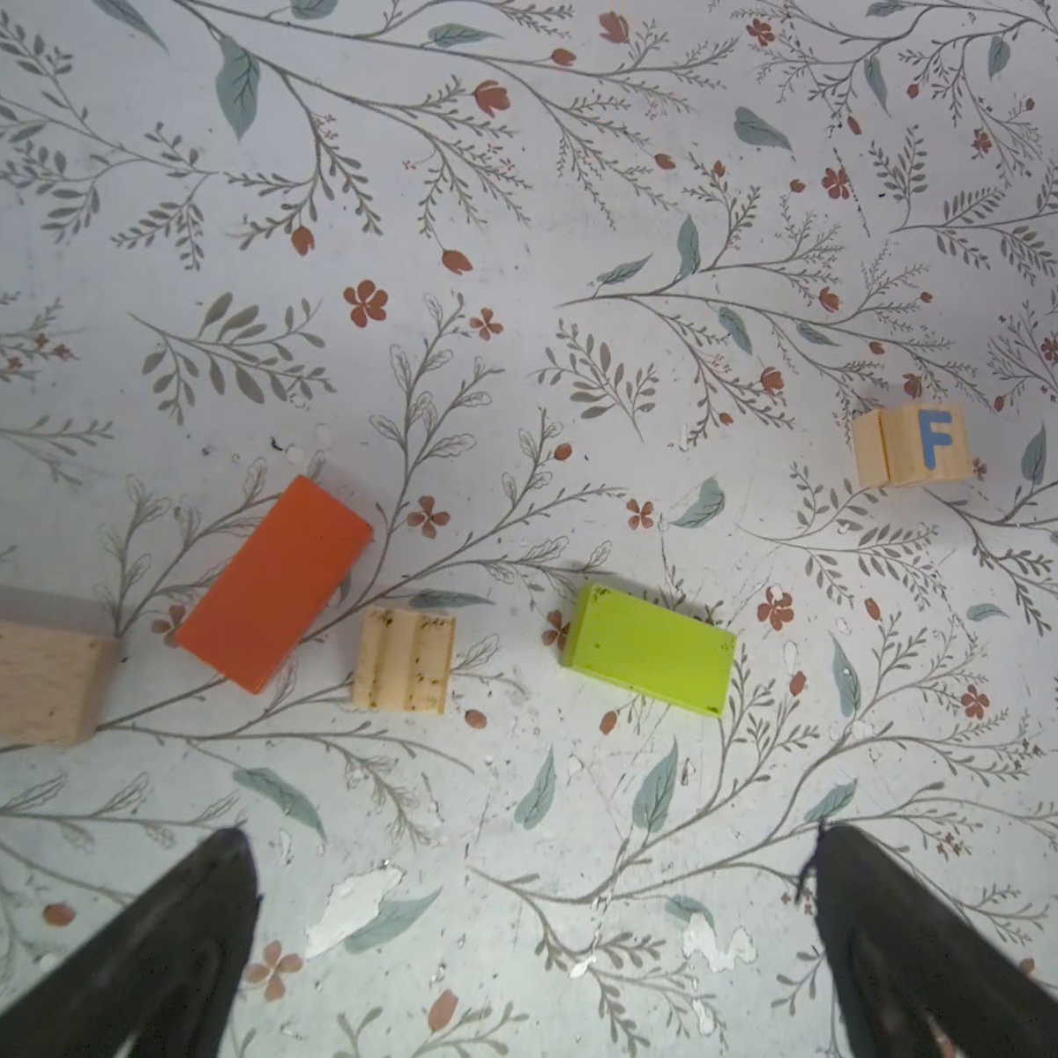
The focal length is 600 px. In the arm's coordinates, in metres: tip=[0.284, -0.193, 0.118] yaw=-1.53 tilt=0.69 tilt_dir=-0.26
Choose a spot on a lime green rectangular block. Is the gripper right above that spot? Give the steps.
Lime green rectangular block: pixel (653, 651)
Going straight down, the gripper lands at: (456, 747)
Offset right in the picture ≈ 0.067 m
Offset up in the picture ≈ 0.030 m
Picture right, in the arm's axes = (cos(yaw), sin(yaw)) = (cos(-1.53), sin(-1.53)) = (0.041, -0.999)
Picture up, in the arm's axes = (-sin(yaw), cos(yaw)) = (0.999, 0.041)
Move = offset right × picture right + offset up × picture up = 0.067 × (0.041, -0.999) + 0.030 × (0.999, 0.041) = (0.033, -0.066) m
Target = tip + move = (0.284, -0.193) + (0.033, -0.066) = (0.317, -0.259) m
Distance to move = √(0.033² + (-0.066)²) = 0.074 m
Lined up (within 0.02 m)? 0.074 ≥ 0.02, so no
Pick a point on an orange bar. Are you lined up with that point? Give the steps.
Orange bar: pixel (265, 600)
Going straight down, the gripper lands at: (456, 747)
Offset right in the picture ≈ -0.062 m
Offset up in the picture ≈ 0.046 m
Picture right, in the arm's axes = (cos(yaw), sin(yaw)) = (cos(-1.53), sin(-1.53)) = (0.041, -0.999)
Picture up, in the arm's axes = (-sin(yaw), cos(yaw)) = (0.999, 0.041)
Move = offset right × picture right + offset up × picture up = -0.062 × (0.041, -0.999) + 0.046 × (0.999, 0.041) = (0.043, 0.064) m
Target = tip + move = (0.284, -0.193) + (0.043, 0.064) = (0.327, -0.129) m
Distance to move = √(0.043² + 0.064²) = 0.077 m
Lined up (within 0.02 m)? 0.077 ≥ 0.02, so no
